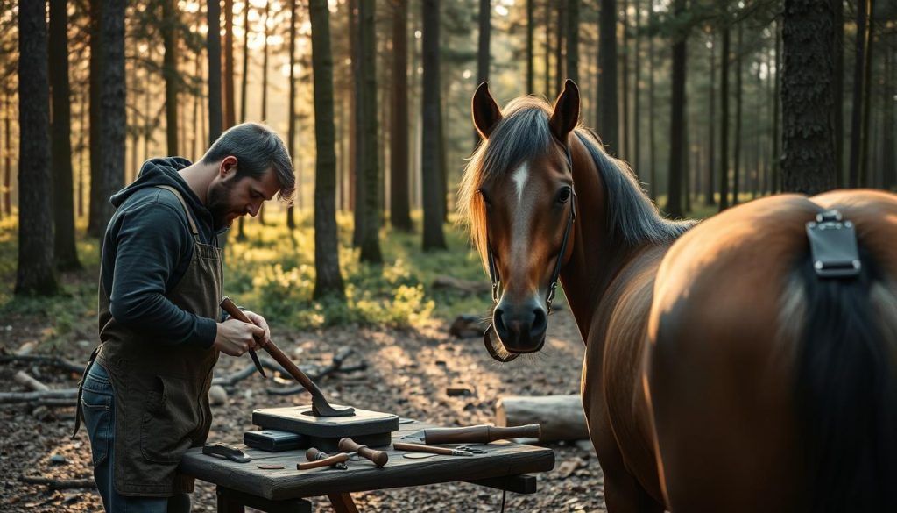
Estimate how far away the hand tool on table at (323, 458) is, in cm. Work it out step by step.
Opposite edges: (296, 465), (346, 465)
Physical span ≈ 20.0 cm
Apparent span = 346 - 296 = 50 px
Focal length ≈ 860 px
Depth = focal length × physical span / apparent span = 860 × 20.0 / 50 = 344.0 cm
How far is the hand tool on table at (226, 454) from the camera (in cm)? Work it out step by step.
Opposite edges: (202, 447), (251, 458)
Physical span ≈ 20.9 cm
Apparent span = √((251 - 202)² + (458 - 447)²) = 50 px
Depth = focal length × physical span / apparent span = 860 × 20.9 / 50 = 359.5 cm
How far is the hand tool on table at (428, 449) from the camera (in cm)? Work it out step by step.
Opposite edges: (392, 446), (474, 453)
Physical span ≈ 35.9 cm
Apparent span = √((474 - 392)² + (453 - 446)²) = 82 px
Depth = focal length × physical span / apparent span = 860 × 35.9 / 82 = 376.5 cm
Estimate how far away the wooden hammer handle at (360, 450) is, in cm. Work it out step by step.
Opposite edges: (338, 442), (388, 461)
Physical span ≈ 21.8 cm
Apparent span = √((388 - 338)² + (461 - 442)²) = 53 px
Depth = focal length × physical span / apparent span = 860 × 21.8 / 53 = 353.7 cm
